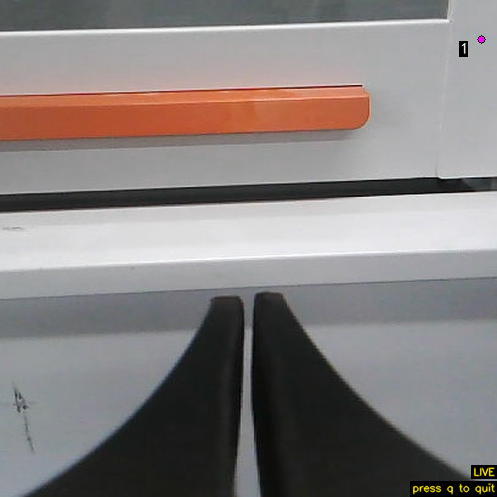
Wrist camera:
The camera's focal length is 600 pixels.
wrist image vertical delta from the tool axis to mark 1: 2.4 centimetres up
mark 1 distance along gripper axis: 26.8 centimetres
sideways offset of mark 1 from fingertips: 14.3 centimetres to the right
